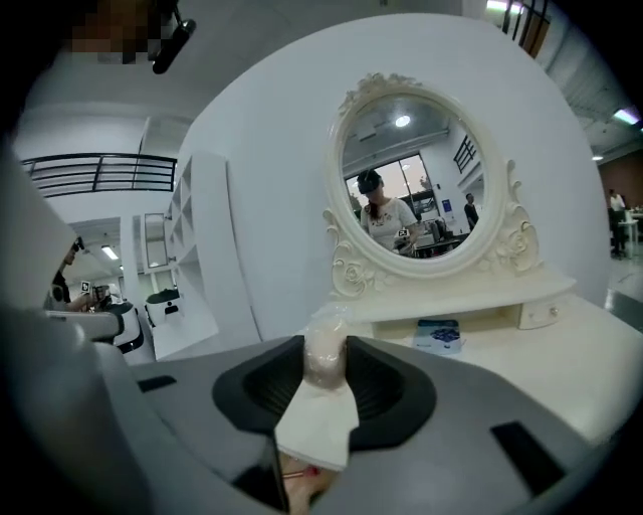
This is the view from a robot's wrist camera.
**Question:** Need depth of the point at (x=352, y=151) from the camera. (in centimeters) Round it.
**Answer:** 45 cm

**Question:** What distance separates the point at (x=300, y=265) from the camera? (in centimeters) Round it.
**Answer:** 64 cm

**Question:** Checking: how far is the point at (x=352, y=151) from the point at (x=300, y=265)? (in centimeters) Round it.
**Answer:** 48 cm

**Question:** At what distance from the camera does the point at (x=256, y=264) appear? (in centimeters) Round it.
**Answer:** 80 cm

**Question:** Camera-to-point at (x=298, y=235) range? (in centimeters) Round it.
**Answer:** 62 cm

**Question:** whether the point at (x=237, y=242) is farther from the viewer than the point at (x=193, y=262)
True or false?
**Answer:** false

